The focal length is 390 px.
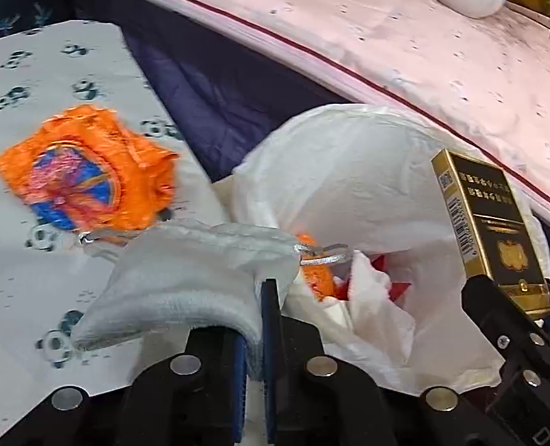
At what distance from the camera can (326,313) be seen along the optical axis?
0.205 metres

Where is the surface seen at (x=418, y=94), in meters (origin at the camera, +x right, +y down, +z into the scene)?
(0.135, -0.117, 0.329)

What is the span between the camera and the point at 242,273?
121mm

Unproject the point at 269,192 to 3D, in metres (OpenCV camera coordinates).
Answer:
(-0.003, -0.019, 0.247)

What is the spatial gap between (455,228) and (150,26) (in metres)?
0.646

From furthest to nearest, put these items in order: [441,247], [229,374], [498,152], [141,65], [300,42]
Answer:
[141,65] → [441,247] → [300,42] → [498,152] → [229,374]

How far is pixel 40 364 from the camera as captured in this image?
0.544 ft

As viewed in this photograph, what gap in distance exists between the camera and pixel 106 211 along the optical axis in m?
0.220

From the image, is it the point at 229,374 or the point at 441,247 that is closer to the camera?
the point at 229,374

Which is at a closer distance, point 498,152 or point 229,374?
point 229,374

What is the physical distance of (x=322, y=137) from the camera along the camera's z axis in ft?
1.066

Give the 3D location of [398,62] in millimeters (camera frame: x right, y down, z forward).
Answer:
(126, -158, 348)

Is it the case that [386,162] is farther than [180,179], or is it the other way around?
[386,162]

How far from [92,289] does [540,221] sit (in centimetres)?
38.7

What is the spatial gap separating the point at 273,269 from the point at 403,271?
35.1 cm

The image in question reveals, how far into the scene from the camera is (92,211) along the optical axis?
219 mm

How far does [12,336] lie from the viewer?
0.554ft

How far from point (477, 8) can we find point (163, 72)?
60.2 cm

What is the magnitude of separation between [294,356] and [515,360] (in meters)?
0.083

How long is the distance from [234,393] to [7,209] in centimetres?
21.8

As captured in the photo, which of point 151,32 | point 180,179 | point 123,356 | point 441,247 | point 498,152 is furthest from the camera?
point 151,32

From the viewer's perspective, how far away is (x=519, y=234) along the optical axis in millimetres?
173

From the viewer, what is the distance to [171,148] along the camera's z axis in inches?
10.79
